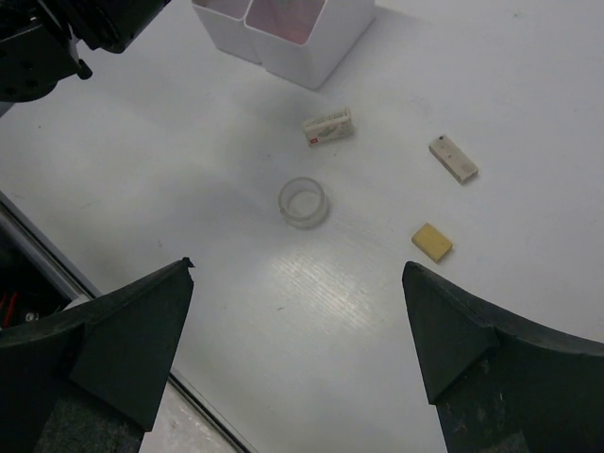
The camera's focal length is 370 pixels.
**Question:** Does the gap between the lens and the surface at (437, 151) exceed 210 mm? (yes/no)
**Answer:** yes

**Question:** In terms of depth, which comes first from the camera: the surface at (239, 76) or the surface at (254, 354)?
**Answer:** the surface at (254, 354)

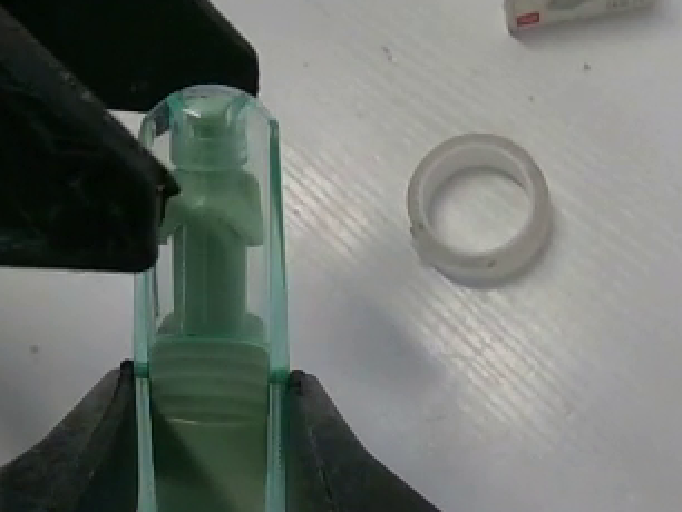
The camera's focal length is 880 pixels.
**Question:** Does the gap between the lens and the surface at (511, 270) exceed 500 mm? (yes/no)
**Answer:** no

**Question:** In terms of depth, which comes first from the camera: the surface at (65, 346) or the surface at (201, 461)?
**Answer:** the surface at (201, 461)

